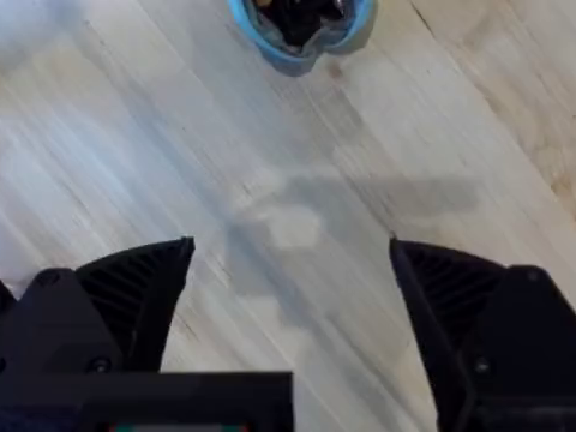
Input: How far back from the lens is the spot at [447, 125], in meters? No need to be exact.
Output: 0.38 m
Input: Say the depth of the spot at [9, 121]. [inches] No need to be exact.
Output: 16 in
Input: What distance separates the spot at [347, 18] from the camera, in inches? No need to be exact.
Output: 13 in
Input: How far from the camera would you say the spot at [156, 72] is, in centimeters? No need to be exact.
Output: 39 cm
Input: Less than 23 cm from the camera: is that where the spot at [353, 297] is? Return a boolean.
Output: False
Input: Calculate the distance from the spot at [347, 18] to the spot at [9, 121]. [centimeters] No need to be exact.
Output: 31 cm
